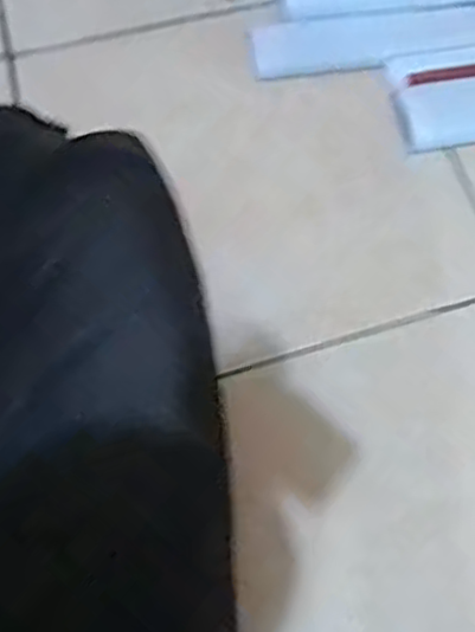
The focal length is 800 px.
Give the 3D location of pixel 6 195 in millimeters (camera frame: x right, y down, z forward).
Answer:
(-164, -87, 588)

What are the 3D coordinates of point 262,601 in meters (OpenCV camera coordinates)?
(0.021, 0.216, 0.655)

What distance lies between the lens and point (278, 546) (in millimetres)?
669

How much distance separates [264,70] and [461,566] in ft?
1.675

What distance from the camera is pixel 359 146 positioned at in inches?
30.97

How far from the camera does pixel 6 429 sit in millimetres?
512

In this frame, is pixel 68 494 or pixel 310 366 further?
pixel 310 366

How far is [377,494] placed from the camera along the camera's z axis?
666mm

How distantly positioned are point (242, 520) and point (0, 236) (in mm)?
296

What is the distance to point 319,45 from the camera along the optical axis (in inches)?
32.72

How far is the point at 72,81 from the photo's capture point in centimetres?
85.7

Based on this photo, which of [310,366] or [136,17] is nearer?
[310,366]

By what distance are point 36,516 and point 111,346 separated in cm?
10.2

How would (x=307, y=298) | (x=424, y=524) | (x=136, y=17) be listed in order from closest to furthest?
1. (x=424, y=524)
2. (x=307, y=298)
3. (x=136, y=17)

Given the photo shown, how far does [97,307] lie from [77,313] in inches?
0.50

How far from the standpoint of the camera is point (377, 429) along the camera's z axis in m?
0.683

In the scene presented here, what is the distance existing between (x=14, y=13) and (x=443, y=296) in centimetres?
55.8

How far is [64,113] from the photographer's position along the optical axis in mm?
853

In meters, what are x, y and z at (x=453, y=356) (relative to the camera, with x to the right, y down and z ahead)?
(0.188, 0.036, 0.696)

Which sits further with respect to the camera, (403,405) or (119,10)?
(119,10)

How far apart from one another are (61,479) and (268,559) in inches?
9.25

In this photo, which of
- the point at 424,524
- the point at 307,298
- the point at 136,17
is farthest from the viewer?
the point at 136,17

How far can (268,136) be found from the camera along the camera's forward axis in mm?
809
